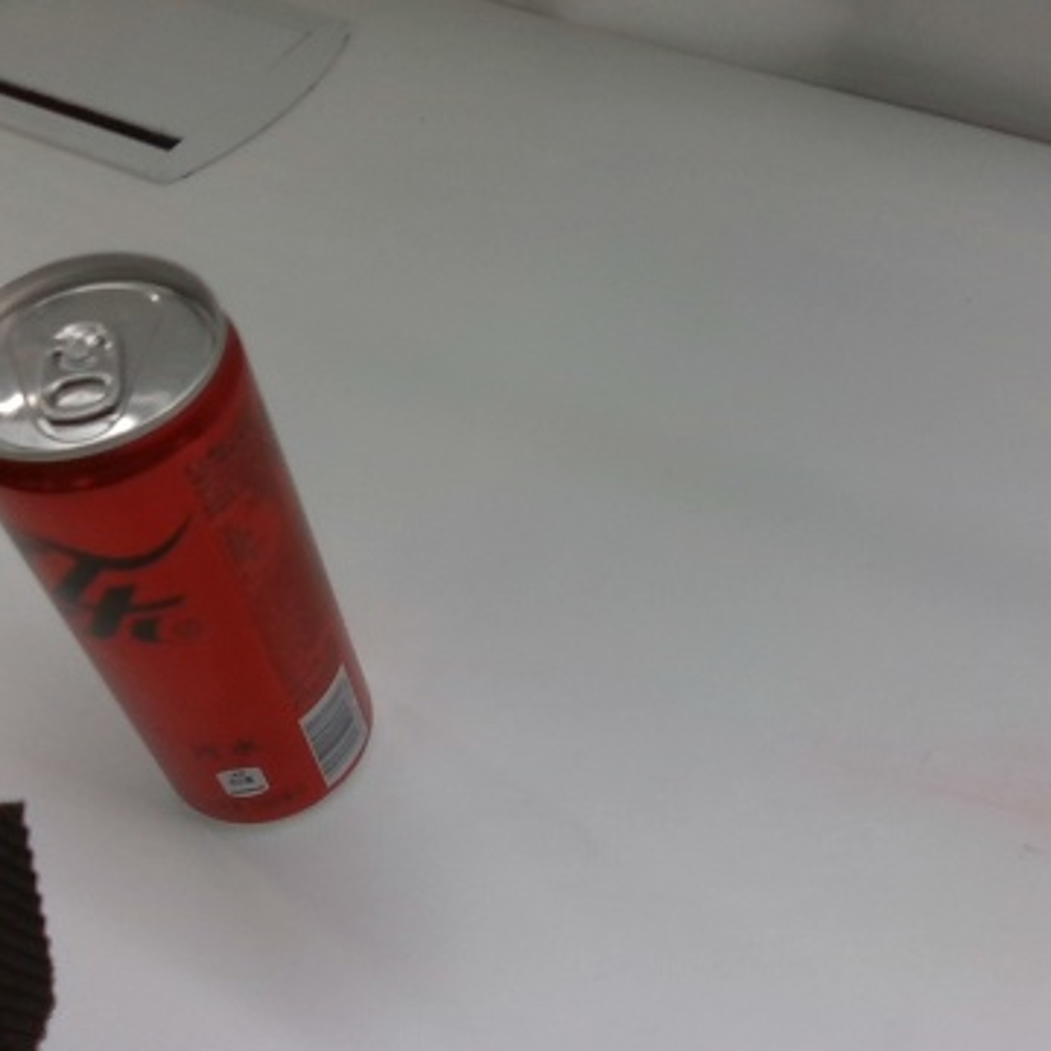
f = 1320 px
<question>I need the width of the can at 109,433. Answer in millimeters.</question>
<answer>Approx. 52 mm.</answer>
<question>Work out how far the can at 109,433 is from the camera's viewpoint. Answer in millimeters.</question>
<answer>Approx. 229 mm.</answer>
